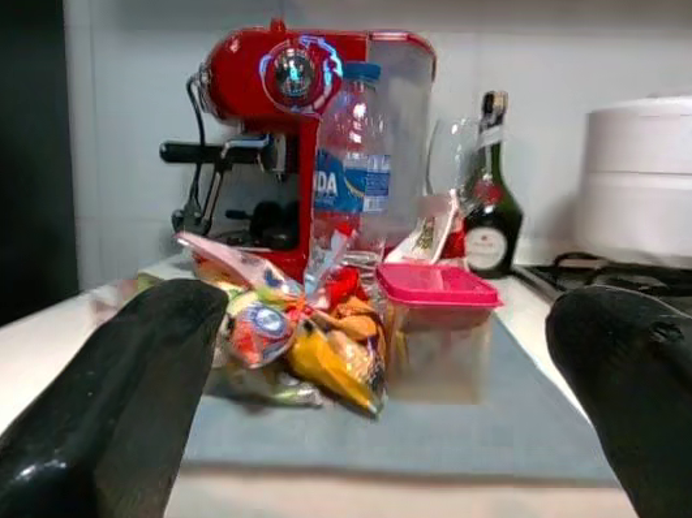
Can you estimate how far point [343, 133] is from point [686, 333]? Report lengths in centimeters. ~34.8 cm
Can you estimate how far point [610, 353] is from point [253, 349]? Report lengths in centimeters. ~20.1 cm
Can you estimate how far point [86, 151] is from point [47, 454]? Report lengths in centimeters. ~87.6 cm
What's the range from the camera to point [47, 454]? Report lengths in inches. Estimated at 2.2 in.
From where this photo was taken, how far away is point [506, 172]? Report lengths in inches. Point [506, 172] sits about 30.8 in away.
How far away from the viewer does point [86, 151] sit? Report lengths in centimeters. 82.3 cm from the camera.
